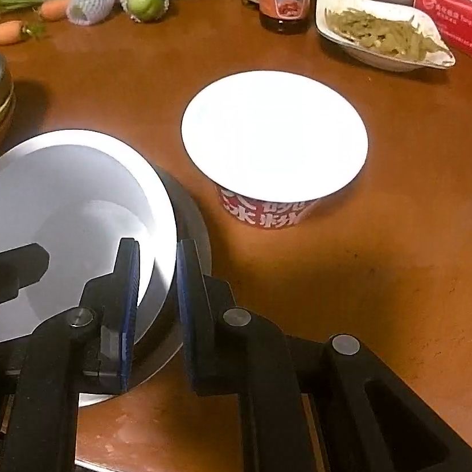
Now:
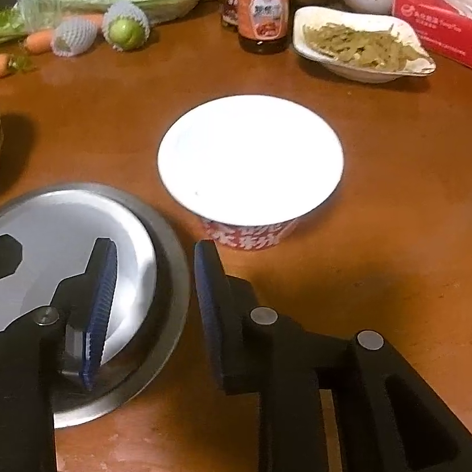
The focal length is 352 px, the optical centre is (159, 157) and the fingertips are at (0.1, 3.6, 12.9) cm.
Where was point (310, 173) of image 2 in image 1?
[334, 153]
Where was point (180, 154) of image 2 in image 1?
[203, 126]
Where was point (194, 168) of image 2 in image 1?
[218, 140]
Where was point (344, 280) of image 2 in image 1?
[360, 266]
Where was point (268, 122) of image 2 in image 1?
[291, 99]
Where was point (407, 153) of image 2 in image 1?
[425, 143]
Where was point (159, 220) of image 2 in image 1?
[180, 191]
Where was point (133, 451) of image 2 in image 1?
[140, 432]
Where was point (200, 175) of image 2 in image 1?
[224, 146]
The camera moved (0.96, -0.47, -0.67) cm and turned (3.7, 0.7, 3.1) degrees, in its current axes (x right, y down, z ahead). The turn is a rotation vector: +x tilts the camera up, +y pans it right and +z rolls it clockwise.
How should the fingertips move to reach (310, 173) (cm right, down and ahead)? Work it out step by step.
In image 1: (334, 153)
Lens distortion: too large to triangulate
Depth by eye ≈ 19.2 cm
Right of the camera ≈ 8.9 cm
Down from the camera ≈ 0.9 cm
Offset = (right, down, depth) - fingertips = (8.9, 0.9, 19.2) - (0.1, 3.6, 12.9) = (8.8, -2.7, 6.3) cm
Between the fingers? no
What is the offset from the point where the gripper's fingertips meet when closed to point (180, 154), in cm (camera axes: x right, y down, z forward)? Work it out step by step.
In image 1: (203, 126)
Lens distortion: small
With the camera's turn undone = (203, 126) rotated by (-3.7, -0.7, -3.1) degrees = (197, 147)
Shift in x = 197 - 180 = 17 px
Pixels from centre = 197 - 159 = 38 px
Depth = (focal length · move right - pixels from centre · move ahead) / shift = (352 · 0.96 - 38 · (-0.67)) / 17 = (337.92 - (-25.46)) / 17 = 363.38 / 17 = 21.4 cm
Right of the camera = (x - centre x) · depth / focal length = (180 - 159) · 21.4 / 352 = 1.3 cm
Down from the camera = (y - centre y) · depth / focal length = (154 - 157) · 21.4 / 352 = -0.2 cm
Offset = (right, down, depth) - fingertips = (1.3, -0.2, 21.4) - (0.1, 3.6, 12.9) = (1.2, -3.8, 8.5) cm
Between the fingers? no
